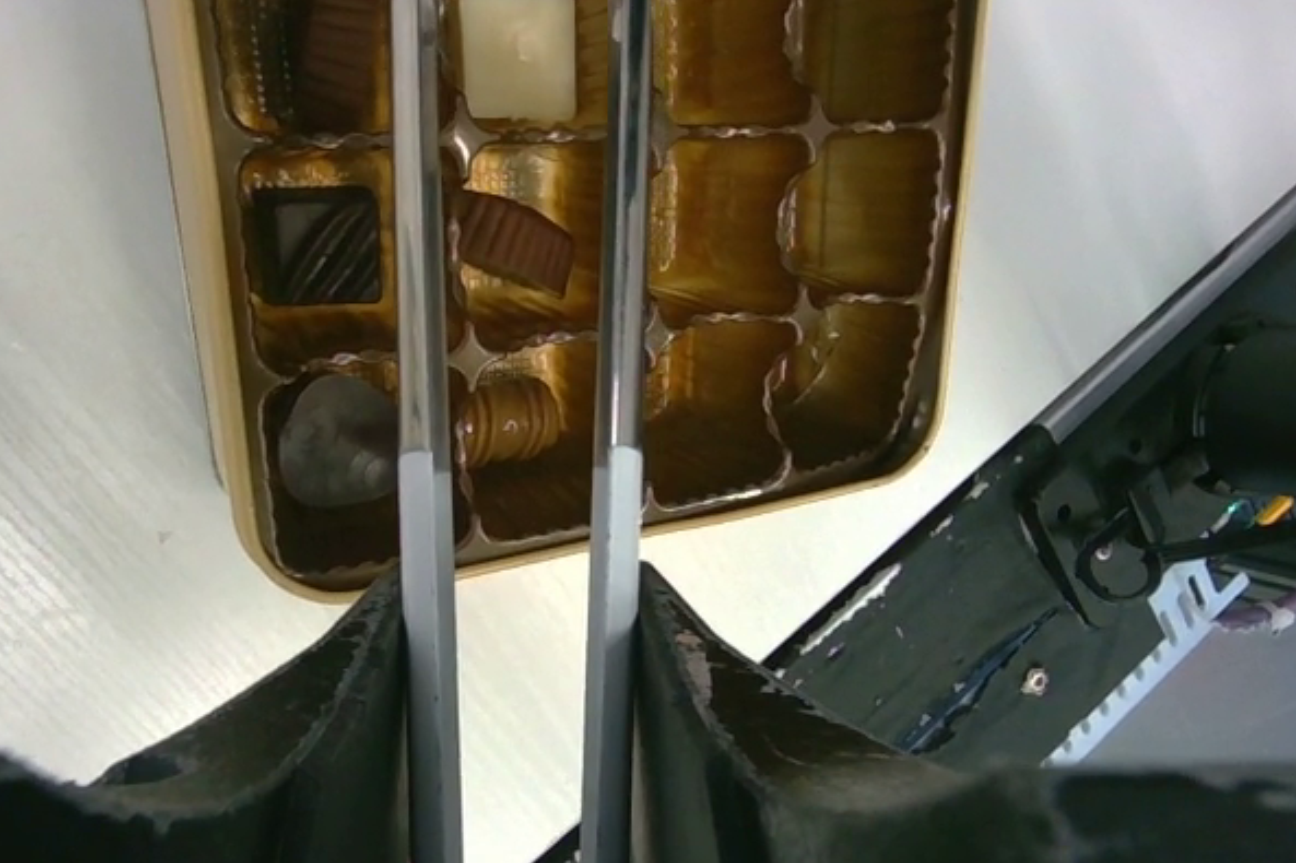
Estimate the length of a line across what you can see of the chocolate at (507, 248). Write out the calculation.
Real span ≈ 1.7 cm
Endpoints: (498, 274), (523, 206)
Span in the image = √((523 − 498)² + (274 − 206)²) = 72 px
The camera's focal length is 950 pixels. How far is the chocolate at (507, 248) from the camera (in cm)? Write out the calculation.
Distance = focal length × real span / span in the image = 950 × 1.7 / 72 = 22.4 cm
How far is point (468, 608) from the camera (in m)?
0.276
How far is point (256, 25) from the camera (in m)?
0.194
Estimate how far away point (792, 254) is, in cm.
23.5
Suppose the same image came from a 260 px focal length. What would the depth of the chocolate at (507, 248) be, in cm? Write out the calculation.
Distance = focal length × real span / span in the image = 260 × 1.7 / 72 = 6.1 cm
